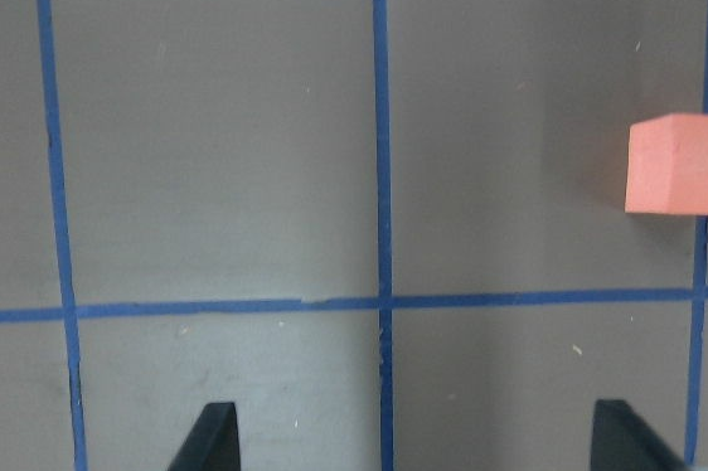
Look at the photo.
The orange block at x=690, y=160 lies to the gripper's right.
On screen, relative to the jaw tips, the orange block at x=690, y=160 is higher.
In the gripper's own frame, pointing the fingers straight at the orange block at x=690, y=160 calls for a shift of 190 millimeters to the right and 63 millimeters up.
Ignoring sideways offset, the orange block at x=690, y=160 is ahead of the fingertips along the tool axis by 245 millimeters.
